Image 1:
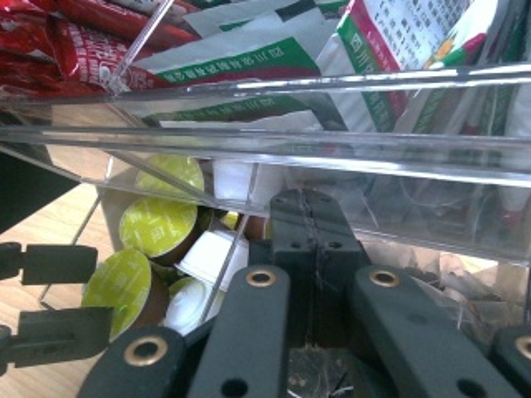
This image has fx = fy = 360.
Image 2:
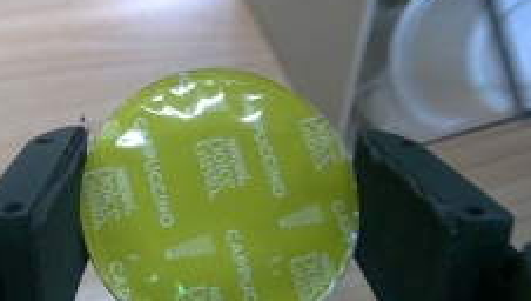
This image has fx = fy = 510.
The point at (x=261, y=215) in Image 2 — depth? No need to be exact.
Approximately 9 centimeters
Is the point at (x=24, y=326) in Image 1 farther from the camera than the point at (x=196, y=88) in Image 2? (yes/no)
Yes
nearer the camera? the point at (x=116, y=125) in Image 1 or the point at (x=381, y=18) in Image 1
The point at (x=381, y=18) in Image 1
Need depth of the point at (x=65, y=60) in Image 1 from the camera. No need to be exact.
Approximately 12 centimeters
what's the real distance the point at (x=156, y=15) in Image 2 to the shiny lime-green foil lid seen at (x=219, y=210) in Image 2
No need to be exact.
Approximately 19 centimeters
